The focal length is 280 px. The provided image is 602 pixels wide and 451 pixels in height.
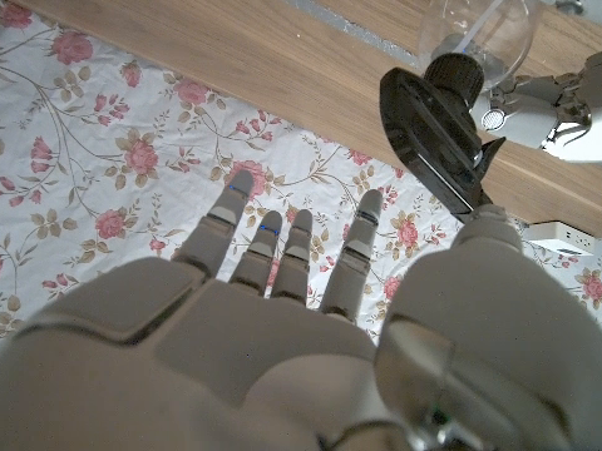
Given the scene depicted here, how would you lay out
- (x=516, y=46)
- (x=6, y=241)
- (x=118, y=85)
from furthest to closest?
(x=118, y=85)
(x=6, y=241)
(x=516, y=46)

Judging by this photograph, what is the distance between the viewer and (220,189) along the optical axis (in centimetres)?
56.3

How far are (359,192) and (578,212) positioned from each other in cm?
50.4

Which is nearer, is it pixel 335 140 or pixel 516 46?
pixel 516 46

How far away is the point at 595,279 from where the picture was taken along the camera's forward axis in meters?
0.717

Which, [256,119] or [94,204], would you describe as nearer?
[94,204]

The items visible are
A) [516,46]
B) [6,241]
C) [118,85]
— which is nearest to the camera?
[516,46]

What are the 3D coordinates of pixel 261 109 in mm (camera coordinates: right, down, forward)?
(-79, -219, 586)

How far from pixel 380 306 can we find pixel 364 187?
0.832 feet

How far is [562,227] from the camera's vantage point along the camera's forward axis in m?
0.656

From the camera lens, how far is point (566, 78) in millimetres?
200

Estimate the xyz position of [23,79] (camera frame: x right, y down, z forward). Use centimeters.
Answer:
(-46.8, -22.7, 50.6)

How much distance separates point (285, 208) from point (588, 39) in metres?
0.480

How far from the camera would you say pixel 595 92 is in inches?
6.88

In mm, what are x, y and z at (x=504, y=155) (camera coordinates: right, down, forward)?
(377, -118, 499)

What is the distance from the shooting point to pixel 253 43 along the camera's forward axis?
0.430m

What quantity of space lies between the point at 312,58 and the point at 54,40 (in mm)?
466

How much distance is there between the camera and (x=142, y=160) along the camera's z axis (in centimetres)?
54.5

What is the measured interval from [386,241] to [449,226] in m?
0.178

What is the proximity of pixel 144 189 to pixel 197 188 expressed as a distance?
9.2cm

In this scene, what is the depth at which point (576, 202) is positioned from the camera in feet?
1.876

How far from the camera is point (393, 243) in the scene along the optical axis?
64.1 cm

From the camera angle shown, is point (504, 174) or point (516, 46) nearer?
point (516, 46)
